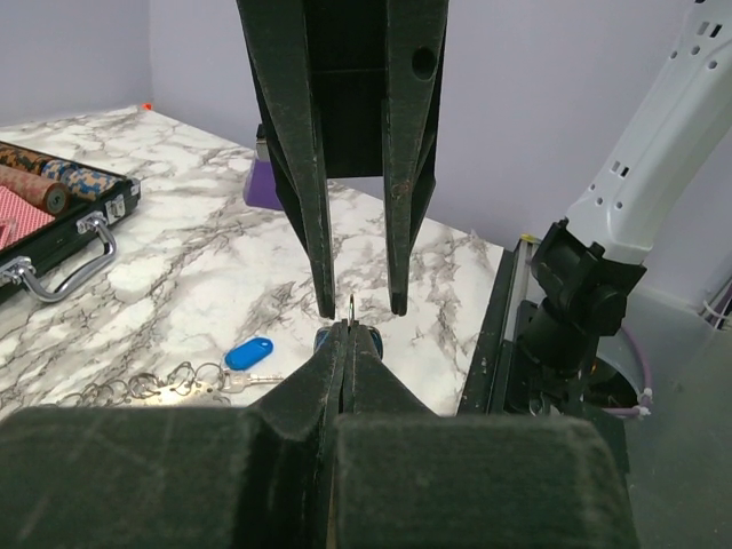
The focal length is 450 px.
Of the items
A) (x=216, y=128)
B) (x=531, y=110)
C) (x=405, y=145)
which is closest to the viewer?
(x=405, y=145)

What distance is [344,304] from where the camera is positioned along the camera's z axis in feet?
1.582

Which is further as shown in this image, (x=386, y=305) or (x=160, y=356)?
(x=386, y=305)

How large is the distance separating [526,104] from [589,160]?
12.3cm

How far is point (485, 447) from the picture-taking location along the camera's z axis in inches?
1.26

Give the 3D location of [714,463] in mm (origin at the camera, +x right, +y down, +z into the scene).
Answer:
(323, 172, 415)

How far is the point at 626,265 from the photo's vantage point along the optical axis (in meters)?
0.378

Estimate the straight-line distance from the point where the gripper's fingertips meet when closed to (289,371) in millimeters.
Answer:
252

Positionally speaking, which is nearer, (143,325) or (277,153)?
(277,153)

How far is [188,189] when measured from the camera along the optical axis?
0.608m

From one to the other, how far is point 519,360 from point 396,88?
0.383m

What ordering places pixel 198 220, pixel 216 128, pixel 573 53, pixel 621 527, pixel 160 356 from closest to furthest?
pixel 621 527 → pixel 160 356 → pixel 198 220 → pixel 573 53 → pixel 216 128

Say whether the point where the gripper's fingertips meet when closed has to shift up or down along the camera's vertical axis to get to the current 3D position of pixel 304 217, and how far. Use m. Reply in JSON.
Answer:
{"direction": "up", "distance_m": 0.039}

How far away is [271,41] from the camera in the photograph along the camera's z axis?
138 mm

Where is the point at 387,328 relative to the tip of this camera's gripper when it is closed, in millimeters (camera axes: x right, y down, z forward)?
(25, 32, 317)

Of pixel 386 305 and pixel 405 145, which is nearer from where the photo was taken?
pixel 405 145

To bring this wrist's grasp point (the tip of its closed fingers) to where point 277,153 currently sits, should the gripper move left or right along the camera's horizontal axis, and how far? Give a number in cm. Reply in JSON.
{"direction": "left", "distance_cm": 3.1}

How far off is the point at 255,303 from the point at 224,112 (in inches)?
20.72

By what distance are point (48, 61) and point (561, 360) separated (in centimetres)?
81.4

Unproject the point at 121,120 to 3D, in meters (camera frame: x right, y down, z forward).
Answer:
(-0.417, -0.269, 0.748)

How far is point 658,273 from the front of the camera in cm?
67.4

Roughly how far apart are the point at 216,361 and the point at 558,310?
1.038ft

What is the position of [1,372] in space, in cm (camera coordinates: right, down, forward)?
(-26.3, 6.6, 31.7)

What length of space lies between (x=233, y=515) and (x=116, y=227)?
1.775 feet

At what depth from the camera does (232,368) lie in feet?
1.212

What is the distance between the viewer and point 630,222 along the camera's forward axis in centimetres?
35.8

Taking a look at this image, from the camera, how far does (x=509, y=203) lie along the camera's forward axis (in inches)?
28.36
